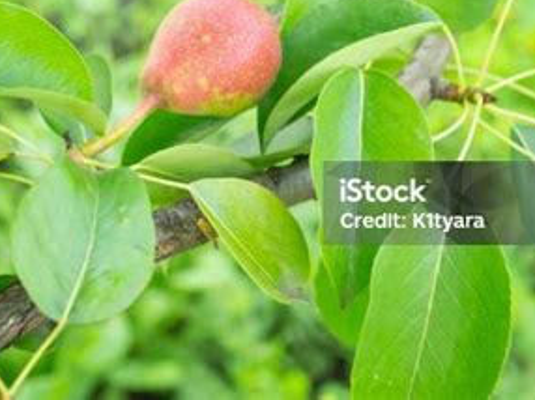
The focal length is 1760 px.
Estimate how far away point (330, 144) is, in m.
0.50
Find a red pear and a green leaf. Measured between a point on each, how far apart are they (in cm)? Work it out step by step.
Red pear: at (206, 60), depth ≈ 52.7 cm
Green leaf: at (369, 142), depth ≈ 51.1 cm
Difference across the image ≈ 5.4 cm
Depth difference = 52.7 - 51.1 = 1.6 cm
Distance = √(difference across the image² + depth difference²) = √(5.4² + 1.6²) = 5.6 cm
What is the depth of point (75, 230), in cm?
48.5
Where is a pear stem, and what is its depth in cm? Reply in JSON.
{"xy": [122, 128], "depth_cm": 52.2}
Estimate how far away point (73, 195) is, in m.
0.49
